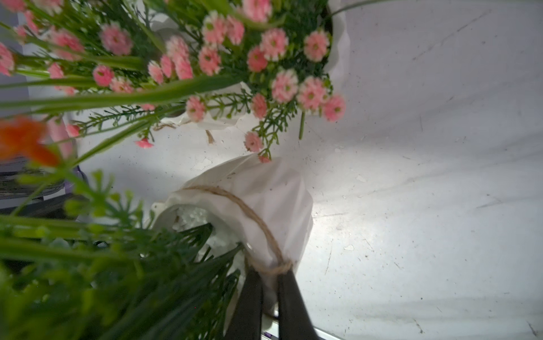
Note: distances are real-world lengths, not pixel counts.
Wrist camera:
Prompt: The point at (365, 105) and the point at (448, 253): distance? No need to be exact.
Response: 151 mm.

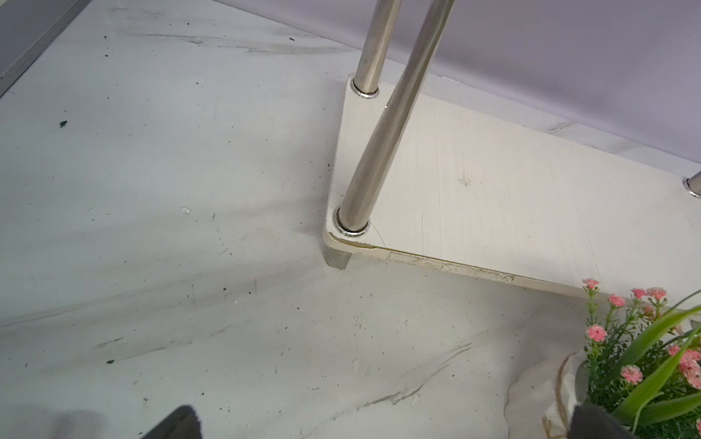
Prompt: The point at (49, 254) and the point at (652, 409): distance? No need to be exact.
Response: 428 mm.

